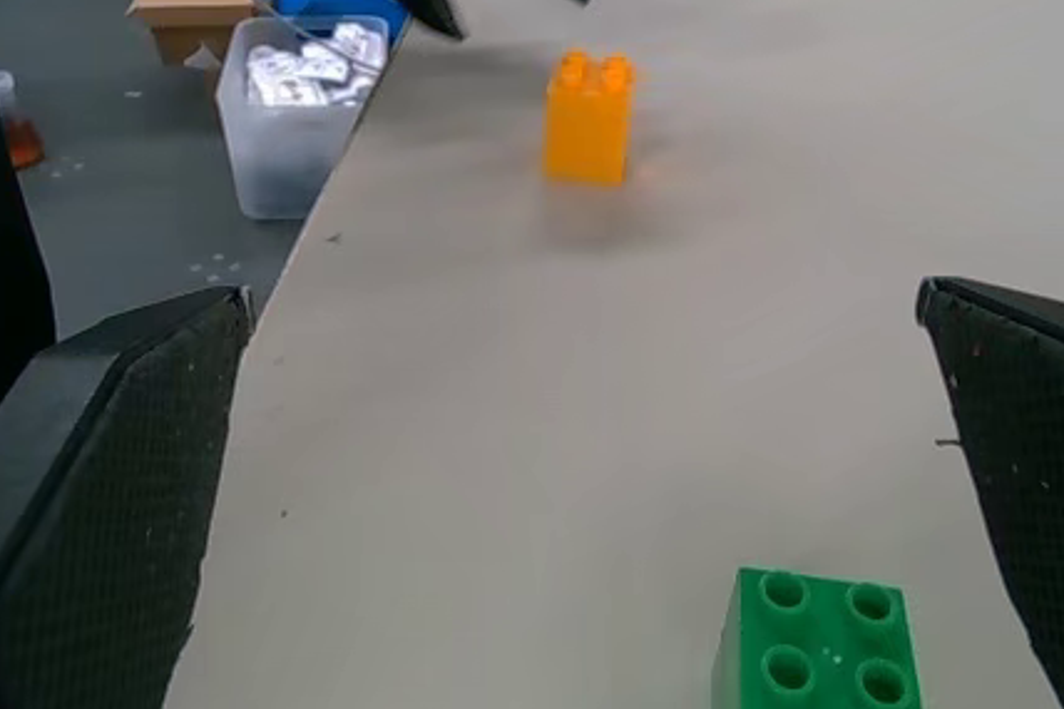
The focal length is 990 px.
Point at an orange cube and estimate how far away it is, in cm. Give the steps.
Position in the image: (592, 93)
Opposite edges: (582, 179), (593, 60)
Size in pixels = √((593 − 582)² + (179 − 60)²) = 120 px
Physical size ≈ 4.4 cm
Distance = focal length × physical size ÷ size in pixels = 990 × 4.4 ÷ 120 = 36.3 cm
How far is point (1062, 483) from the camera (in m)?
0.08
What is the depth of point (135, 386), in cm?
7.4
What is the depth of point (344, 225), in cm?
34.5
